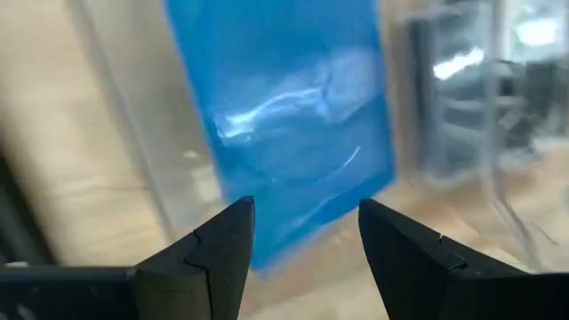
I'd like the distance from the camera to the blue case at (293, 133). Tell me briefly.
The distance between the lens and the blue case at (293, 133) is 0.200 m.
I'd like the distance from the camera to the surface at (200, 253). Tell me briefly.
The distance between the lens and the surface at (200, 253) is 0.064 m.
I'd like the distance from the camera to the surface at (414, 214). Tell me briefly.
The distance between the lens and the surface at (414, 214) is 0.260 m.
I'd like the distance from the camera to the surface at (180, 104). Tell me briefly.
The distance between the lens and the surface at (180, 104) is 0.174 m.
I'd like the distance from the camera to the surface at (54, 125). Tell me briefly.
The distance between the lens and the surface at (54, 125) is 0.157 m.
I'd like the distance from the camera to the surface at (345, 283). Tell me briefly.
The distance between the lens and the surface at (345, 283) is 0.258 m.
